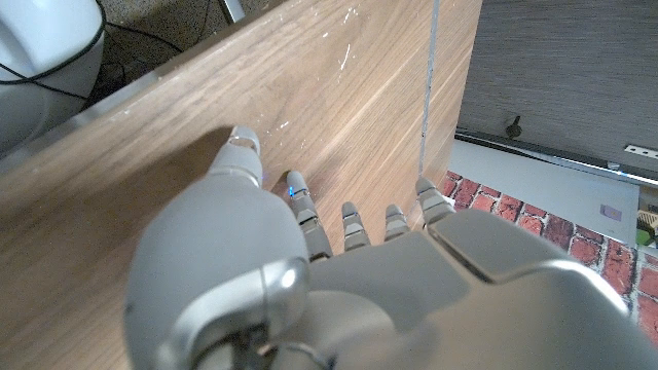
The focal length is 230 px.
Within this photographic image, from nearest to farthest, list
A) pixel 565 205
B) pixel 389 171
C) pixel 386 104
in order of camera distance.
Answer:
pixel 386 104 < pixel 389 171 < pixel 565 205

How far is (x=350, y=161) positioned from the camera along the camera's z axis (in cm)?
27.0

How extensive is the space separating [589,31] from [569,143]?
597 millimetres

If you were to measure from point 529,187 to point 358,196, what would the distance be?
1.74 meters

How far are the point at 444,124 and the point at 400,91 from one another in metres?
0.28

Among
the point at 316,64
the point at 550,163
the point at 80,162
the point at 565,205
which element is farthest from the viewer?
the point at 550,163

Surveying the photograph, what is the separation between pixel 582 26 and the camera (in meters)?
1.12

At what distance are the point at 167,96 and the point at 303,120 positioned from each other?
0.10 meters

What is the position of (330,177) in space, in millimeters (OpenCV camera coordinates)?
(7, -14, 250)

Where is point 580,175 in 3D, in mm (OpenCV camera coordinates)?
(1651, -94, 1473)

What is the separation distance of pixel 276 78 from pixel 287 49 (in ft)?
0.06

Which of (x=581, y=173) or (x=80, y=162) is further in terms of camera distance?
(x=581, y=173)

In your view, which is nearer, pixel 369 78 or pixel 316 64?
pixel 316 64

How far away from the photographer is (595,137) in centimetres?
133.4

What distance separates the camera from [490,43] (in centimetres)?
137.5

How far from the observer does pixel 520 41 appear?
4.221 ft

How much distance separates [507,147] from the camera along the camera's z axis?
166.7 cm

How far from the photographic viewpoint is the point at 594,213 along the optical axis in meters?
1.31

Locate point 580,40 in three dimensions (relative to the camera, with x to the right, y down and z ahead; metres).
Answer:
(1.284, -0.693, 1.147)

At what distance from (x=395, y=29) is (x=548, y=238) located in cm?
82.8

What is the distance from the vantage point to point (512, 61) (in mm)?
1361

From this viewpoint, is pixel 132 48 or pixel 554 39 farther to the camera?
pixel 554 39

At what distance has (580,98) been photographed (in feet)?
4.17
